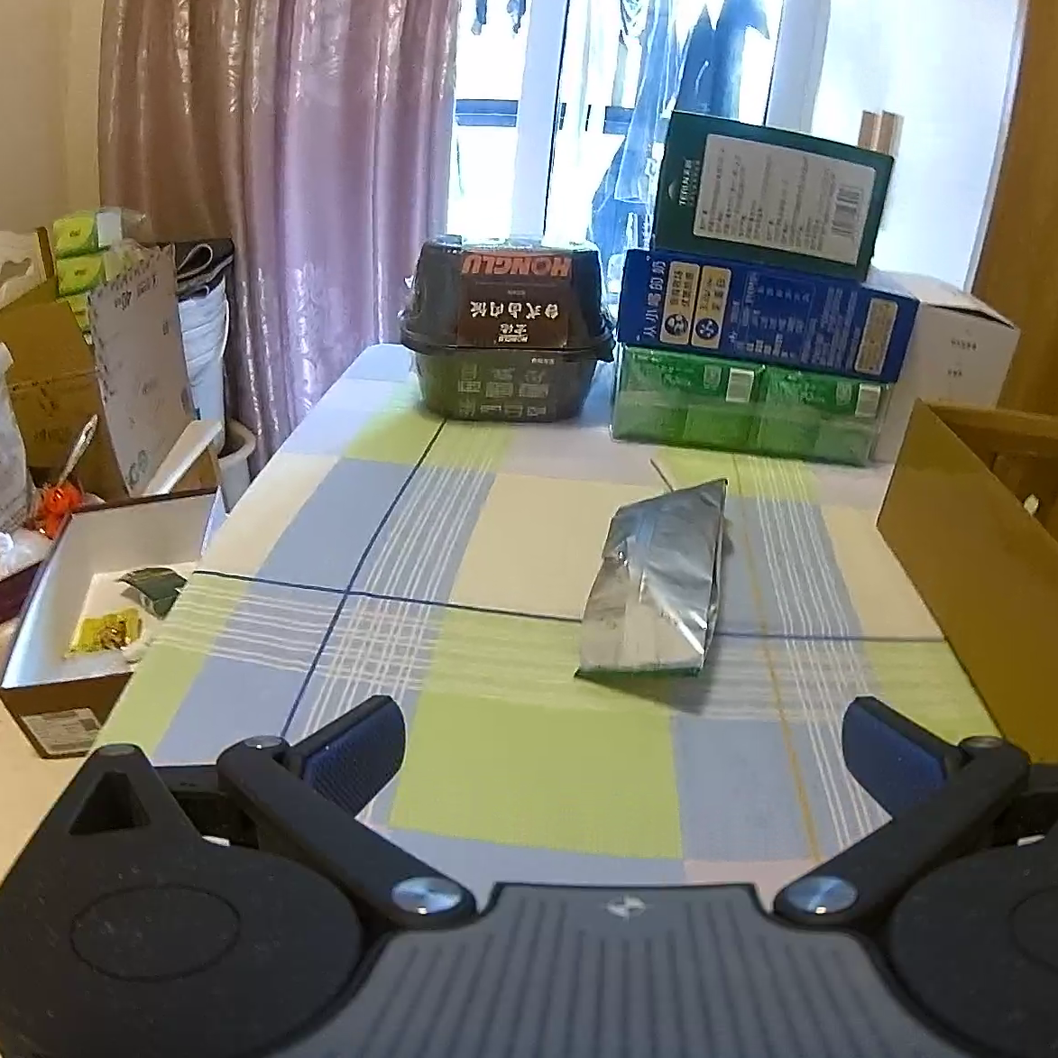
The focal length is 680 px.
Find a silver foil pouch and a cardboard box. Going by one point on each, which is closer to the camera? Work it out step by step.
Silver foil pouch: pixel (650, 609), depth ~ 40.6 cm
Cardboard box: pixel (1032, 601), depth ~ 36.6 cm
Compare the depths: 36.6 < 40.6
Closer: cardboard box
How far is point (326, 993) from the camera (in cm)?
4.4
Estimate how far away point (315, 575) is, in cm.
43.9
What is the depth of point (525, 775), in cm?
33.9
